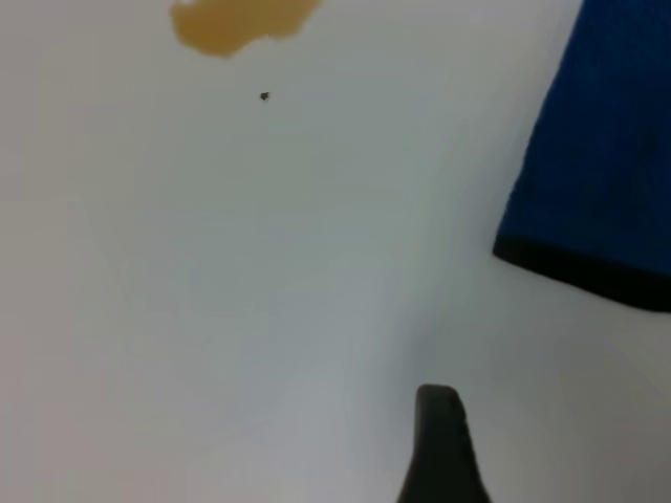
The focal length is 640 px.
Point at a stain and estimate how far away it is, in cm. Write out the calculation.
Position in the image: (241, 23)
Endpoints: (173, 28), (299, 28)
Size in the image = 299 − 173 = 126 px
Physical size ≈ 6.2 cm
Distance from the camera = focal length × physical size ÷ size in the image = 640 × 6.2 ÷ 126 = 31.5 cm
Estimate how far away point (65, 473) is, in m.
0.293
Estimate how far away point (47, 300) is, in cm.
30.4
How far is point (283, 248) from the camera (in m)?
0.295
